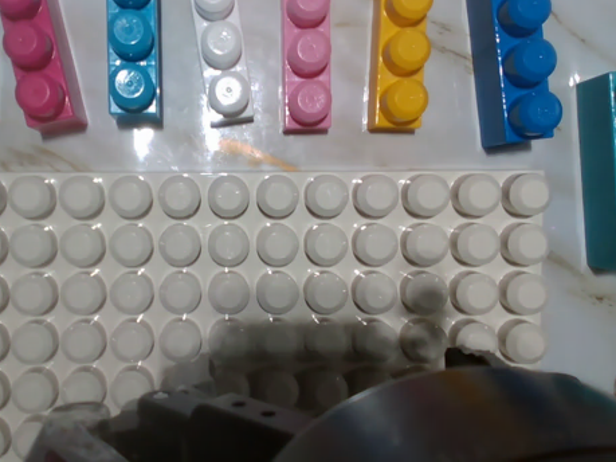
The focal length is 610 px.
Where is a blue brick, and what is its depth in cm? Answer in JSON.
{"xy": [507, 0], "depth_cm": 37.6}
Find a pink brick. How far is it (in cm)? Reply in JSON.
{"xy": [36, 44], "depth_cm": 37.0}
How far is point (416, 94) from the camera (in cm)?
38.7
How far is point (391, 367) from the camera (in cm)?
40.2
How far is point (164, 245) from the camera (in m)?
0.394
